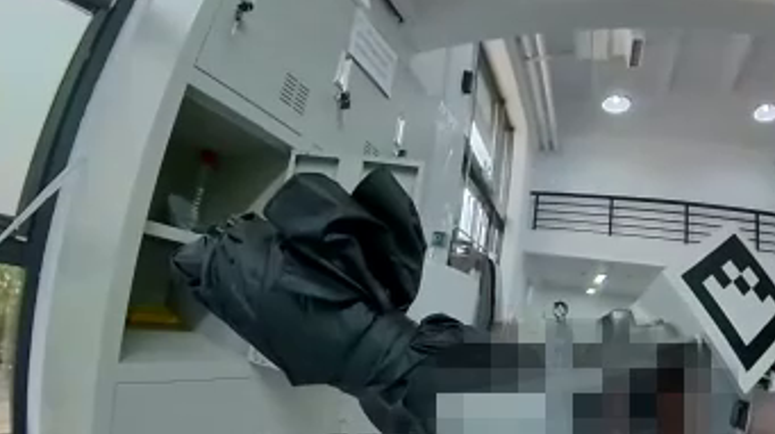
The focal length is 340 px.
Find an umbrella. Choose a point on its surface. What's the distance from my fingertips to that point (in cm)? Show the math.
Where the fingertips would meet: at (364, 426), depth ≈ 11.0 cm
Umbrella: at (326, 278), depth ≈ 17.6 cm
Forward = object depth − fingertip depth = 17.6 − 11.0 = 6.6 cm
Right of the fingertips ≈ -1.6 cm
Down from the fingertips ≈ -4.9 cm
Straight-line distance = √(forward² + right² + down²) = √(6.6² + (-1.6)² + (-4.9)²) = 8.4 cm
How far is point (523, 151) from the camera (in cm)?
574.8
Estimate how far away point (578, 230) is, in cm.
562.4
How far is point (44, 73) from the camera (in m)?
0.76
